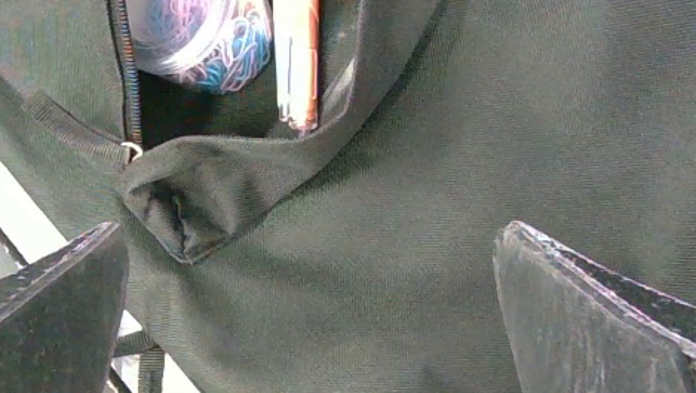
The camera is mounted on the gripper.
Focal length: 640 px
[INFO] measured distance the spot at pixel (131,92) to the spot at pixel (684,0) (inches): 7.4
[INFO] closer to viewer the spot at pixel (54,172) vs the spot at pixel (131,92): spot at pixel (131,92)
[INFO] the spot at pixel (272,152) depth (from camera) (inches): 8.9
[INFO] farthest of the spot at pixel (247,350) and the spot at pixel (684,0): spot at pixel (247,350)
[INFO] camera-to-spot at pixel (524,289) distance (inches): 5.1
[INFO] the spot at pixel (178,106) distance from viewpoint (inches): 11.0
